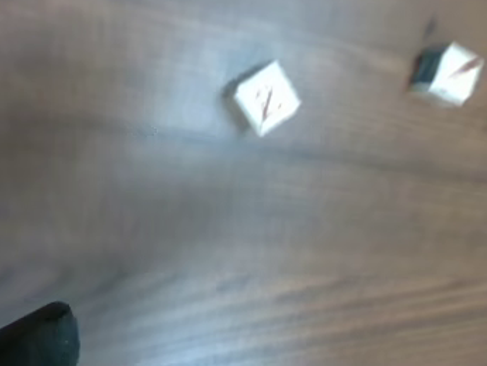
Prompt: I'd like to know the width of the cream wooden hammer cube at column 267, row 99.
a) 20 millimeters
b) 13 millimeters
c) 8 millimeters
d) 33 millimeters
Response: d

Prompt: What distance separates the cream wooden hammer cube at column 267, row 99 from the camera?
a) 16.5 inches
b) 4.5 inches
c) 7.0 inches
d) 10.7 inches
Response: d

